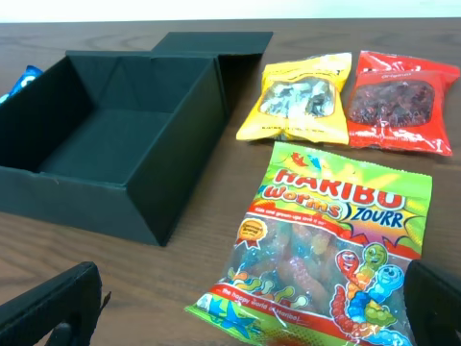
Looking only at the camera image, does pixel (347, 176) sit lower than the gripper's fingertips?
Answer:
no
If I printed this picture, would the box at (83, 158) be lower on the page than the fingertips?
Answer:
no
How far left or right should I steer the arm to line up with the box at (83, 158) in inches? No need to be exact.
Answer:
left 8 inches
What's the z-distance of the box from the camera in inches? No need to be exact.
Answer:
14 inches
